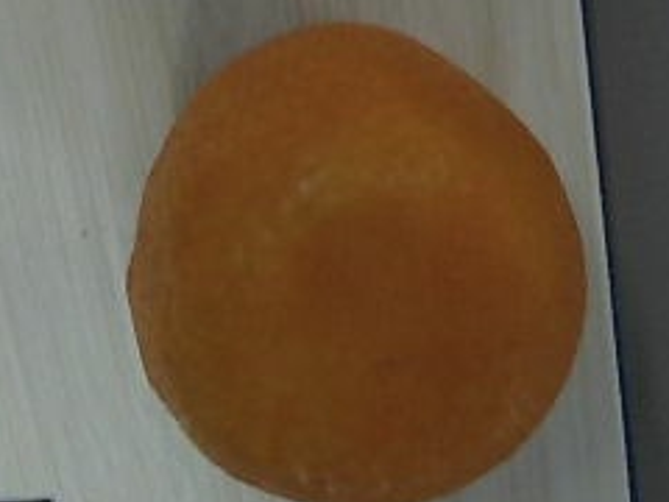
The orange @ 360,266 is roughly 7.2 cm across.
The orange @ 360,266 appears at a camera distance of 18.3 cm.
